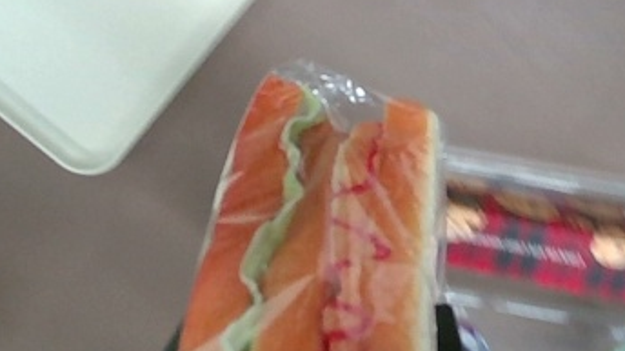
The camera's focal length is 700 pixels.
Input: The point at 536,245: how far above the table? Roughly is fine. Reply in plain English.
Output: Measured up from the table, the point at 536,245 is at 113 millimeters.
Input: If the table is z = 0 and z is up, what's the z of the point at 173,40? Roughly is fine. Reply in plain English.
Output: Relative to the table, the height of the point at 173,40 is 0 millimeters.
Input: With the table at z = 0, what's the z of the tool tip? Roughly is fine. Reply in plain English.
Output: The fingertips are 407 millimeters off the table.
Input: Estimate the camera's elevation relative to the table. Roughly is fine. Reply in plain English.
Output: The camera is 554 millimeters above the table.
